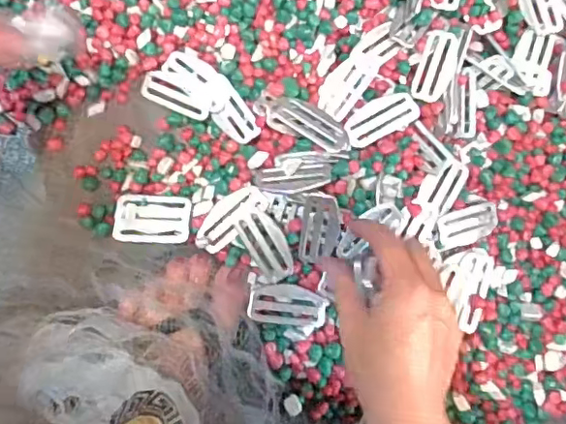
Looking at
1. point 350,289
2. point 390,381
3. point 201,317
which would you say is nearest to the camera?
point 390,381

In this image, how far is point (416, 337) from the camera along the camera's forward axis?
13.15 inches

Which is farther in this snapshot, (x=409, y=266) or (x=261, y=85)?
(x=261, y=85)

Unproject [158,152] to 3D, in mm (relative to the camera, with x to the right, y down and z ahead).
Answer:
(-100, -51, 460)

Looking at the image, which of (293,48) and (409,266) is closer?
(409,266)

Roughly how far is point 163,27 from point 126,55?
3.8 cm

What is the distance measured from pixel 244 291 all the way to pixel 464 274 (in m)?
0.170

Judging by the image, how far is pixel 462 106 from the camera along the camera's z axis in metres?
0.436

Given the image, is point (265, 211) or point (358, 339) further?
point (265, 211)

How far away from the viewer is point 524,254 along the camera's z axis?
0.452 metres

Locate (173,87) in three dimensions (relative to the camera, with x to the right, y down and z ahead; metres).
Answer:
(-0.087, -0.102, 0.448)

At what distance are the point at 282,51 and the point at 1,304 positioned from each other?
28.6cm

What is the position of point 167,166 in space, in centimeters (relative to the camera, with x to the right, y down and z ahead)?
(-9.3, -3.9, 45.9)

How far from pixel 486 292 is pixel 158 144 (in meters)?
0.287

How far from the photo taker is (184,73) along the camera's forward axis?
444 mm

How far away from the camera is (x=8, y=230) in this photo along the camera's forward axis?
1.492ft

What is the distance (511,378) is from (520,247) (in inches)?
4.13

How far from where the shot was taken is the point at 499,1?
0.439 metres

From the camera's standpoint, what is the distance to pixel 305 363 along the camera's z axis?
0.455 m

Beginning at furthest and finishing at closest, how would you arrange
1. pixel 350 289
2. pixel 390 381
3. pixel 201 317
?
1. pixel 201 317
2. pixel 350 289
3. pixel 390 381

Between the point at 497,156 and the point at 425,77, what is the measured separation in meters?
0.093

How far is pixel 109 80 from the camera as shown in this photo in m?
0.449

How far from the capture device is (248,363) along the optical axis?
444mm
